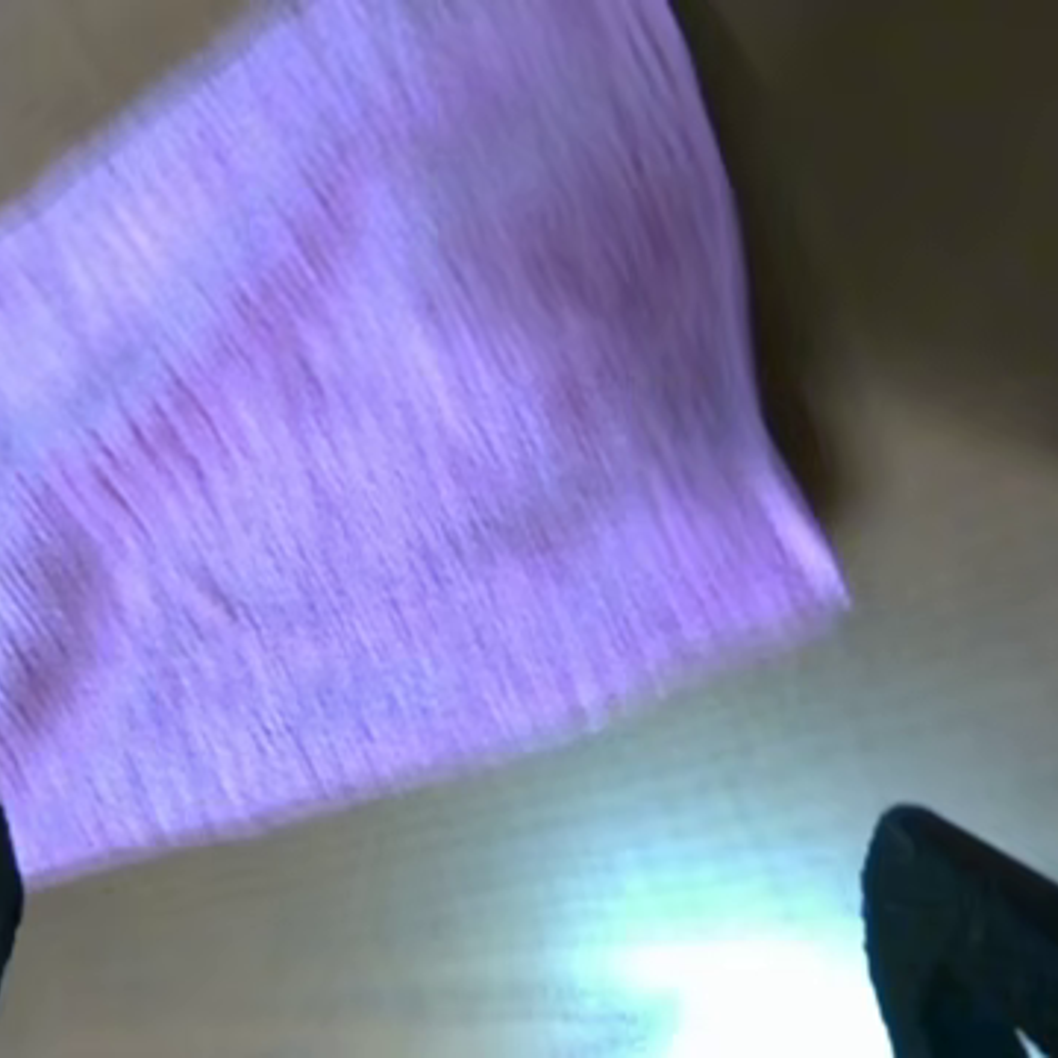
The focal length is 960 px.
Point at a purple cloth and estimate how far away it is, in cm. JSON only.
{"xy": [265, 486], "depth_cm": 22.2}
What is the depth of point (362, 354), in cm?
20.4
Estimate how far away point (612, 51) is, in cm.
17.3
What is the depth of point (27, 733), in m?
0.253
